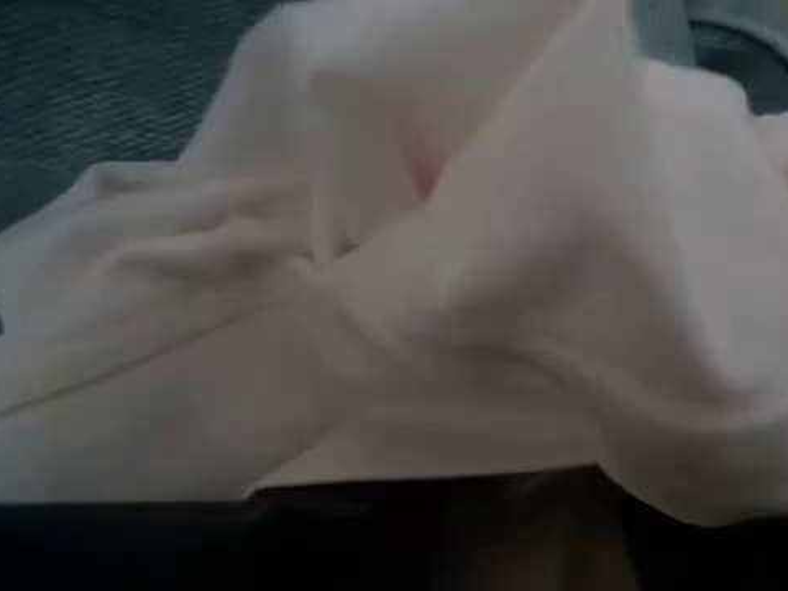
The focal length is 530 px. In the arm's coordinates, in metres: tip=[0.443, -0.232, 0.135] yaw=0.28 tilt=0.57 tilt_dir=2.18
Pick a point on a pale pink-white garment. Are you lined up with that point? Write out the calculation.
Pale pink-white garment: at (481, 296)
Going straight down, the gripper lands at: (518, 388)
Gap right in the picture ~ 0.000 m
Gap up in the picture ~ 0.011 m
Picture right, in the arm's axes = (cos(yaw), sin(yaw)) = (cos(0.28), sin(0.28)) = (0.961, 0.276)
Picture up, in the arm's axes = (-sin(yaw), cos(yaw)) = (-0.276, 0.961)
Move = gap right * picture right + gap up * picture up = 0.000 * (0.961, 0.276) + 0.011 * (-0.276, 0.961) = (-0.003, 0.011) m
New position = tip + move = (0.443, -0.232) + (-0.003, 0.011) = (0.440, -0.221) m
Length of the move = sqrt((-0.003)**2 + 0.011**2) = 0.011 m
Lined up (within 0.02 m)? 0.011 < 0.02, so yes
